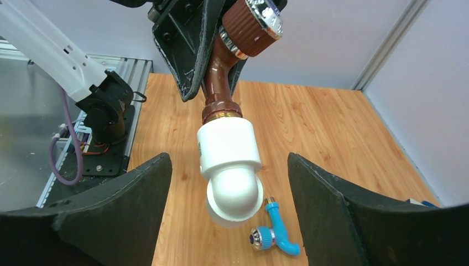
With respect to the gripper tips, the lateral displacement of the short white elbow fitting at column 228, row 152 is 0.4 centimetres right.
